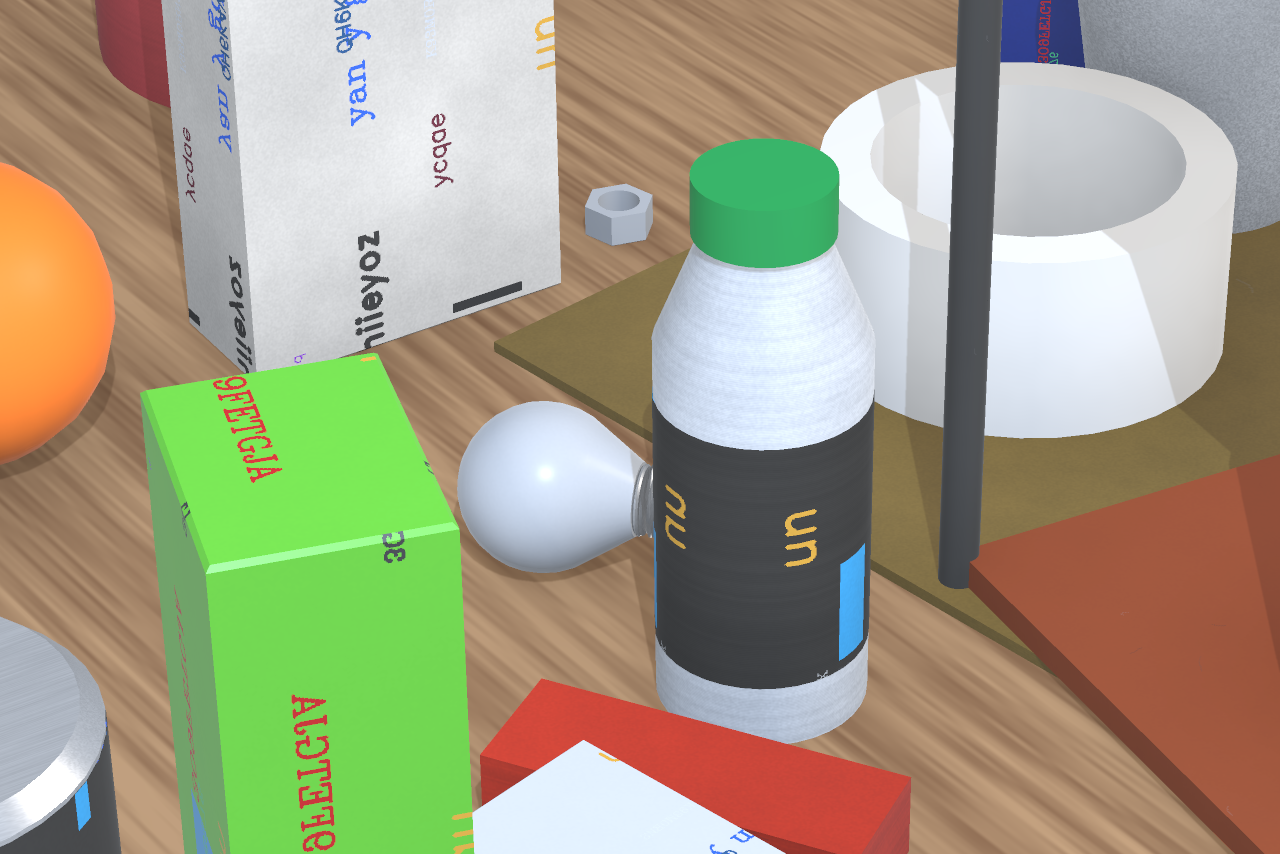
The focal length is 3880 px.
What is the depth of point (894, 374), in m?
0.925
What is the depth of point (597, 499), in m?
0.859
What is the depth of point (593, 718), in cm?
80.2
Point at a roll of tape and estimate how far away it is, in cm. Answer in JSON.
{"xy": [1054, 297], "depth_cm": 89.8}
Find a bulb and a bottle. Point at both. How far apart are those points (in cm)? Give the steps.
Bulb: pixel (552, 488), depth: about 85.5 cm
Bottle: pixel (763, 453), depth: about 78.5 cm
Difference in the image plane: about 4.5 cm
Depth difference = 85.5 - 78.5 = 7.0 cm
Distance = sqrt(difference in the image plane^2 + depth difference^2) = sqrt(4.5^2 + 7.0^2) = 8.3 cm
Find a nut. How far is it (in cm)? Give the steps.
Position in the image: (619, 214)
Opposite edges: (585, 215), (652, 215)
Size in pixels = 652 - 585 = 67 px
True size: about 1.7 cm
Depth = focal length * true size / size in pixels = 3880 * 1.7 / 67 = 98.4 cm
